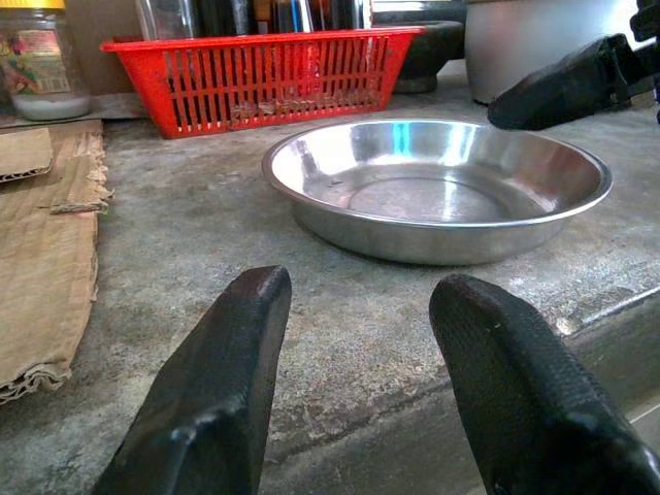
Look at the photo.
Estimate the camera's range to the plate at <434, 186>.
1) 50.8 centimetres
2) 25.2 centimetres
2) 25.2 centimetres
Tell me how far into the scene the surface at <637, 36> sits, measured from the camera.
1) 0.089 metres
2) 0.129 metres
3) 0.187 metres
3) 0.187 metres
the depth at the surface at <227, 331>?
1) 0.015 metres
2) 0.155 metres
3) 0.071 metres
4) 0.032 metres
3) 0.071 metres
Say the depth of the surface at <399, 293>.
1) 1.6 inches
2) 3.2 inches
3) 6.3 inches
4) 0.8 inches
3) 6.3 inches
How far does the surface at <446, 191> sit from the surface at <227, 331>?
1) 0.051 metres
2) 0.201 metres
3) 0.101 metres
2) 0.201 metres
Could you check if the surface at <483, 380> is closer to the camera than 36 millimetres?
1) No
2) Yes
1) No
